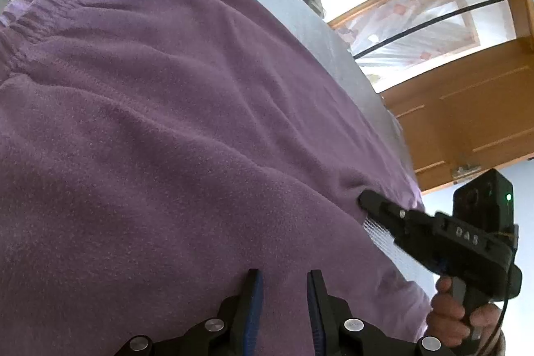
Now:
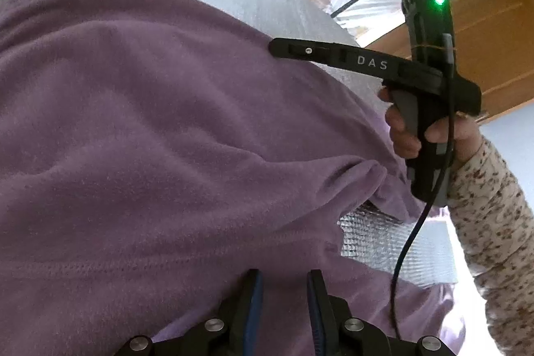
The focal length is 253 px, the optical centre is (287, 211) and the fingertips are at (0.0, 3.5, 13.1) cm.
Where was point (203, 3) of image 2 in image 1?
[273, 16]
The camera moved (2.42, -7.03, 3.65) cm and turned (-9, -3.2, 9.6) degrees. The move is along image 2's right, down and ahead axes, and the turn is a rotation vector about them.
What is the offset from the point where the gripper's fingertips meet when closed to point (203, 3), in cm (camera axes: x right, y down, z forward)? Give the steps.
In image 1: (273, 16)
Lens distortion: too large to triangulate
Depth ≈ 12.9 cm
Right of the camera ≈ -6.2 cm
Down from the camera ≈ -15.1 cm
Offset = (right, down, depth) − fingertips = (-6.2, -15.1, 12.9) − (0.0, 3.5, 13.1) = (-6.2, -18.6, -0.2) cm
Is that point where the fingertips would close? no
